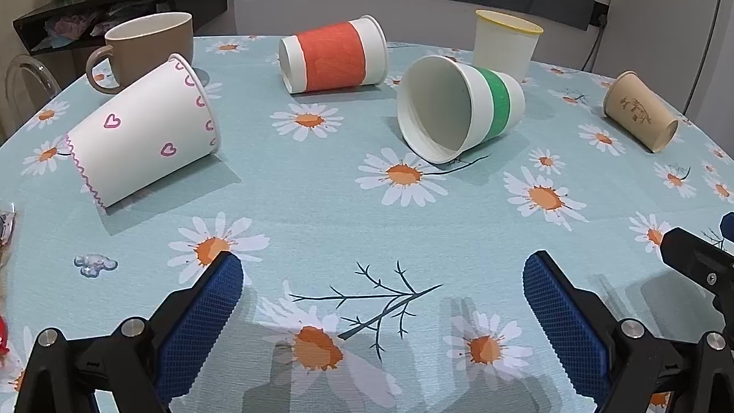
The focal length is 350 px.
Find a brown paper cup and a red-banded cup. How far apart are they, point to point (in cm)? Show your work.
Brown paper cup: pixel (641, 111), depth ≈ 31.6 cm
Red-banded cup: pixel (334, 62), depth ≈ 30.2 cm
Offset across the image ≈ 34.0 cm
Depth offset = 31.6 - 30.2 = 1.4 cm
Distance = √(offset across the image² + depth offset²) = √(34.0² + 1.4²) = 34.0 cm
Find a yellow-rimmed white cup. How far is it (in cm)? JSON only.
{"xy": [504, 42], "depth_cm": 30.8}
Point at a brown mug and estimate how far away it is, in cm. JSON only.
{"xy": [150, 51], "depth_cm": 26.5}
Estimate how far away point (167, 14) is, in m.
0.313
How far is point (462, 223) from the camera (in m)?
0.204
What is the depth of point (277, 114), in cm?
28.6
